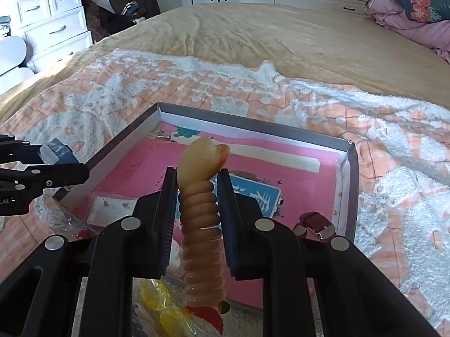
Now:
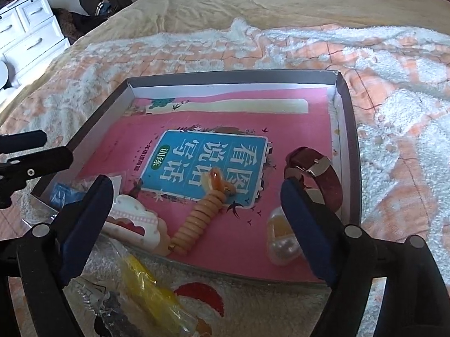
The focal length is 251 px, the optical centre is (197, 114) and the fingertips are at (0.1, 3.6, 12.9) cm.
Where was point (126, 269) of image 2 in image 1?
[148, 286]
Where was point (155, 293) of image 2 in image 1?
[173, 308]
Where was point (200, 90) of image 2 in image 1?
[226, 130]
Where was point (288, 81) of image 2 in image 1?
[306, 141]
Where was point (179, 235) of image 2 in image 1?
[194, 263]
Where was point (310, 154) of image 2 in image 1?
[320, 220]
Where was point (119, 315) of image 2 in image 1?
[136, 324]
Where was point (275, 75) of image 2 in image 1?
[296, 133]
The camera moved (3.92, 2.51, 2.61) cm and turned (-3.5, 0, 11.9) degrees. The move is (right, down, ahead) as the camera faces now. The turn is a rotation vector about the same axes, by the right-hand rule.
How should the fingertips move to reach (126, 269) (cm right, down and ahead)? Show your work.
Same point in image 1: (148, 286)
Lens distortion: too large to triangulate
Estimated depth ≈ 15.1 cm
Right of the camera ≈ -5.1 cm
Down from the camera ≈ 11.2 cm
Offset = (right, down, depth) - fingertips = (-5.1, 11.2, 15.1) - (0.1, 3.6, 12.9) = (-5.2, 7.6, 2.2) cm
Between the fingers? no
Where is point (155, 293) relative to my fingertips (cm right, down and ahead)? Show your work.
Same point in image 1: (173, 308)
Lens distortion: too large to triangulate
Estimated depth ≈ 12.9 cm
Right of the camera ≈ -2.7 cm
Down from the camera ≈ 11.5 cm
Offset = (right, down, depth) - fingertips = (-2.7, 11.5, 12.9) - (0.1, 3.6, 12.9) = (-2.8, 7.9, 0.0) cm
Between the fingers? no
